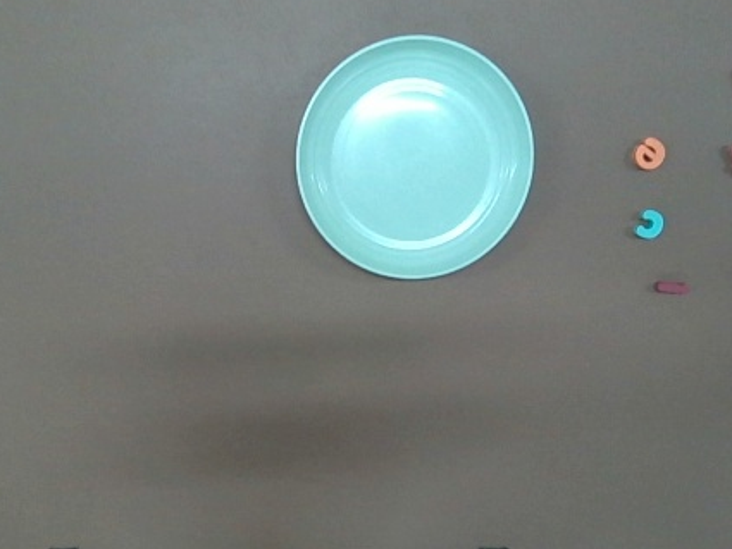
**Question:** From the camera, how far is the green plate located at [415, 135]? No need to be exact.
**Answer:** 57 centimeters

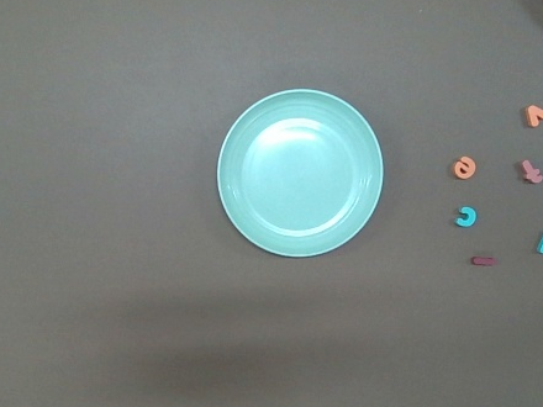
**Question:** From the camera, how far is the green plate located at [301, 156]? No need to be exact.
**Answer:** 58 centimeters

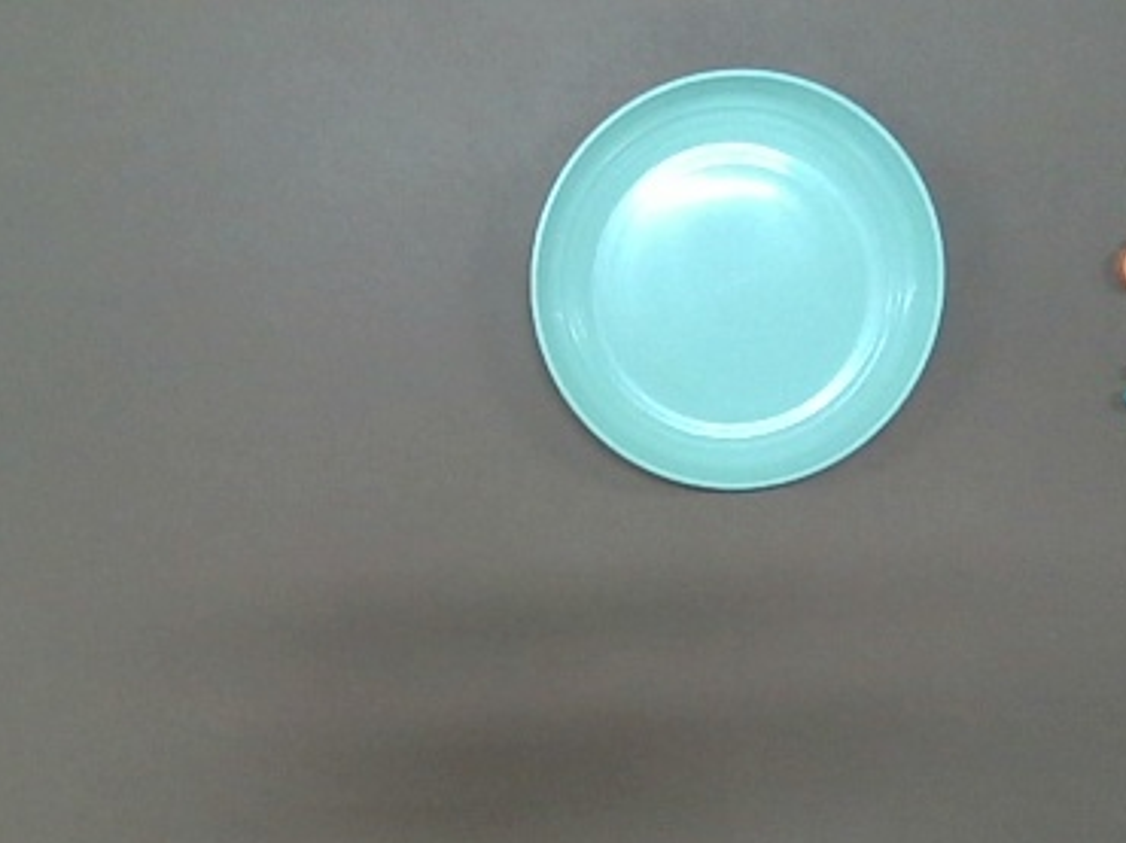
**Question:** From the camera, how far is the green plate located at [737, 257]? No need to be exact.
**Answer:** 58 centimeters

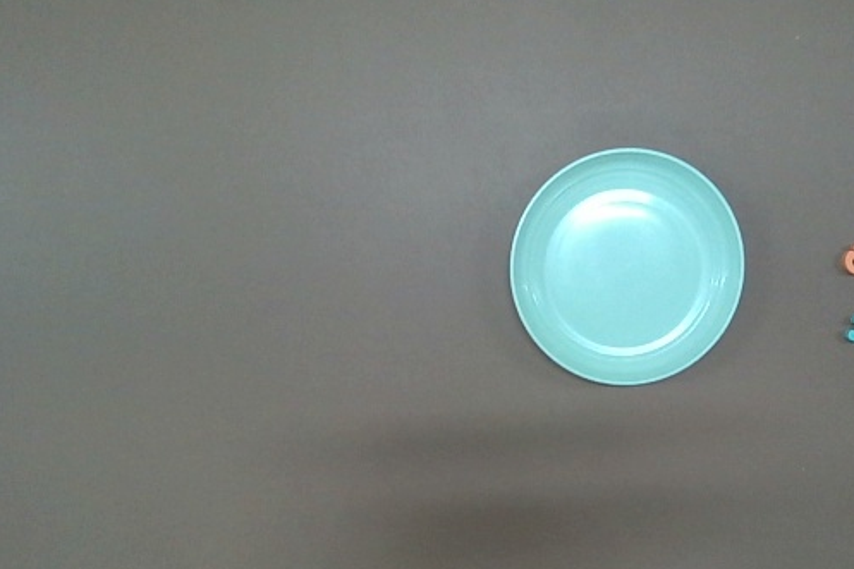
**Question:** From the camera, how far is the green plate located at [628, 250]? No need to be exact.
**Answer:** 58 centimeters

